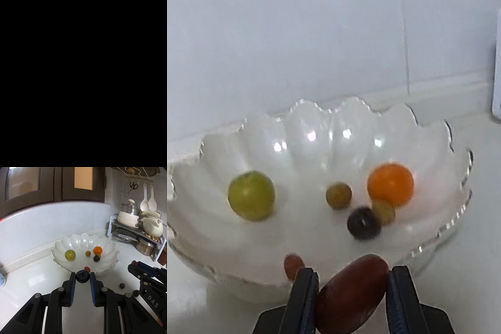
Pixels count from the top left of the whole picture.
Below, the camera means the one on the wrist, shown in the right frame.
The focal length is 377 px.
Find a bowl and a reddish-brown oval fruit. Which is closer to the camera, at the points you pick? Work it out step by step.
Bowl: pixel (438, 148), depth ≈ 36.5 cm
Reddish-brown oval fruit: pixel (351, 295), depth ≈ 11.1 cm
Depths: 11.1 < 36.5
Closer to the camera: reddish-brown oval fruit
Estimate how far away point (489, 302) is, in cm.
26.8
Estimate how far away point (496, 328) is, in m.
0.25
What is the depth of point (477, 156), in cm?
44.7
